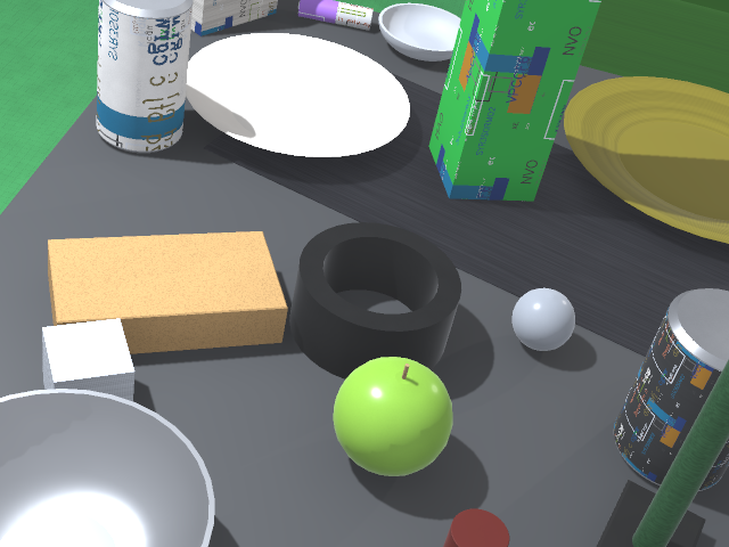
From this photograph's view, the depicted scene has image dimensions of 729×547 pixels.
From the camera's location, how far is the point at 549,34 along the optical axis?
791 millimetres

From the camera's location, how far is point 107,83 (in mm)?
818

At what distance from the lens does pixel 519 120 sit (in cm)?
83.7

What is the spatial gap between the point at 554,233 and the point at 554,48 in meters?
0.148

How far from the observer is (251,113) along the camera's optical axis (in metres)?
0.913

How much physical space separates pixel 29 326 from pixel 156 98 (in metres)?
0.213

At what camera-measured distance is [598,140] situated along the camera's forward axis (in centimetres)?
96.5

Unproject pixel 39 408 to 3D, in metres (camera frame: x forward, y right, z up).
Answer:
(0.594, -0.174, -0.072)

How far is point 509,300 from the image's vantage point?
795 millimetres

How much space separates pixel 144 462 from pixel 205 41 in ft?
1.661

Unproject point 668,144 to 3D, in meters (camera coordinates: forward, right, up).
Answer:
(0.994, 0.274, 0.117)

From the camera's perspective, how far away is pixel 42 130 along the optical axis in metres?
2.270

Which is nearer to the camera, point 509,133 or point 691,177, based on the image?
point 509,133

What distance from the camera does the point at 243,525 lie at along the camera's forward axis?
0.609 meters

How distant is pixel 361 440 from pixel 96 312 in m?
0.181

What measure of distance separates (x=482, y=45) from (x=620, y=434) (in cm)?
30.0

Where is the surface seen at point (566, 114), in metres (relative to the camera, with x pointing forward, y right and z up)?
(0.971, 0.178, 0.140)

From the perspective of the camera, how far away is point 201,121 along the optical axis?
2.954ft

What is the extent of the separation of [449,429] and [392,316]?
0.089 meters
